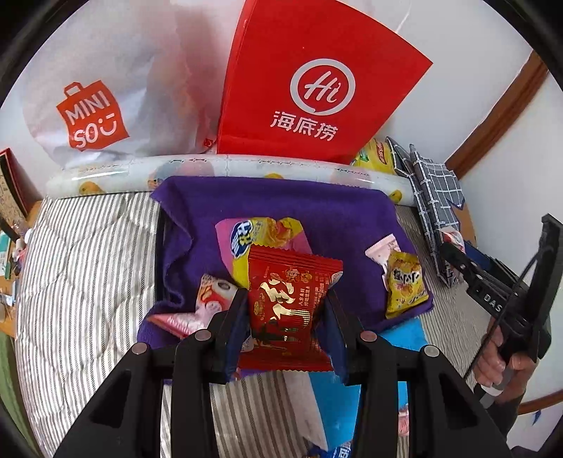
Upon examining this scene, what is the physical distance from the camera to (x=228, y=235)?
0.218 meters

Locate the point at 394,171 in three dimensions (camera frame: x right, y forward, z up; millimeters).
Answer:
(242, 426, 154)

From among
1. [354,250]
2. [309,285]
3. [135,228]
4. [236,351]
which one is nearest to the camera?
[236,351]

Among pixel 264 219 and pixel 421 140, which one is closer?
pixel 264 219

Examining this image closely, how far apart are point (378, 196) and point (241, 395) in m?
0.341

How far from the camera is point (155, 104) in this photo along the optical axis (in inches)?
6.63

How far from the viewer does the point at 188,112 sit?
0.735ft

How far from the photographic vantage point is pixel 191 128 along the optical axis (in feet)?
0.812

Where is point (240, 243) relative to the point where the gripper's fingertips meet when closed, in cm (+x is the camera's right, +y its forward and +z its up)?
(-4.1, 5.9, 3.1)

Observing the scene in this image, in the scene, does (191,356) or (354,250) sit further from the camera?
(354,250)

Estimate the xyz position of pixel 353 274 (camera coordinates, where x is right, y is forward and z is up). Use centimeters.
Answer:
(8.8, 27.0, -4.5)

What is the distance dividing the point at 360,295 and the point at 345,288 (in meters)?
0.024

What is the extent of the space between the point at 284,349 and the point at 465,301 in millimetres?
472

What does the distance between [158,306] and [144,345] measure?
0.094 m

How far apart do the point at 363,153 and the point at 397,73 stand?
189mm

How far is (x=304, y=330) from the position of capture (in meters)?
0.097

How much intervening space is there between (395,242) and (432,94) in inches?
14.74

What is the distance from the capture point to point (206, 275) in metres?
0.202

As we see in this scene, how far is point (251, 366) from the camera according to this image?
0.099 metres

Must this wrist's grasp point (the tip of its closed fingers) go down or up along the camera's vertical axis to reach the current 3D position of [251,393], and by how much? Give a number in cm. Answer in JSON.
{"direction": "down", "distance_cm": 11.0}

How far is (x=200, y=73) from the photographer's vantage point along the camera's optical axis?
0.234m

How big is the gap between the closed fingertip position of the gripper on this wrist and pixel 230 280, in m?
0.101

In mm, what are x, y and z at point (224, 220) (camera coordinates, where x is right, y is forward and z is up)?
(-70, 240, 22)

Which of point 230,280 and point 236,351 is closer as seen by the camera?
point 236,351

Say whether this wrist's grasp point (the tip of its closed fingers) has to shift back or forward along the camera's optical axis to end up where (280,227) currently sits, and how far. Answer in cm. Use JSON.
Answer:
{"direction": "forward", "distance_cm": 8.6}

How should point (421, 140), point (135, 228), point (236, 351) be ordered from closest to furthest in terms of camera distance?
point (236, 351) → point (135, 228) → point (421, 140)

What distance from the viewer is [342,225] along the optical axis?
0.309 meters
